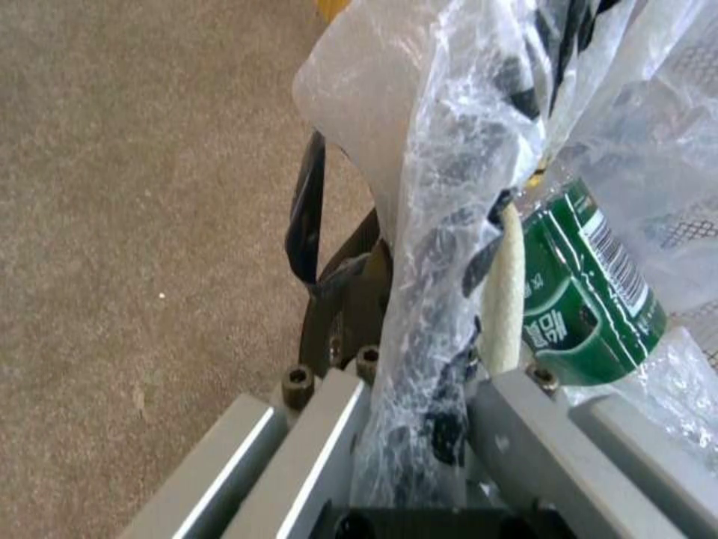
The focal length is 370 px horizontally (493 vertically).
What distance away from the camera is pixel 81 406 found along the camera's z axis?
31.3 cm

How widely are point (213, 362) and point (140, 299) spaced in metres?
0.09

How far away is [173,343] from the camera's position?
35.2cm

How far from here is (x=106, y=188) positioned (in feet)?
1.28

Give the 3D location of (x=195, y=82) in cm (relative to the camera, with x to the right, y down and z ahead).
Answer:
(-21.3, -18.5, 47.5)

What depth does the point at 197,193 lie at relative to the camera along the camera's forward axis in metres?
0.42

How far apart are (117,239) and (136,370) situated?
110 millimetres

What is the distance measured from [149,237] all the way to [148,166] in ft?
0.23

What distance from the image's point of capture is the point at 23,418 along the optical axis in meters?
0.30

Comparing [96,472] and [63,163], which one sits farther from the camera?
[63,163]

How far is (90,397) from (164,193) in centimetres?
17.5

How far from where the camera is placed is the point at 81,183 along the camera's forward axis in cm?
38.4

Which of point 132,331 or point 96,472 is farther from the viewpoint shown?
point 132,331

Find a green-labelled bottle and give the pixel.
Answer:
(587, 299)

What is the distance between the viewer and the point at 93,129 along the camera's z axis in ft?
1.35

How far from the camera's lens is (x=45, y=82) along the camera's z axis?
414mm

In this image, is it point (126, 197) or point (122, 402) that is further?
point (126, 197)

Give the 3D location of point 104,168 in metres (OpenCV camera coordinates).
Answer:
(-0.279, -0.084, 0.397)
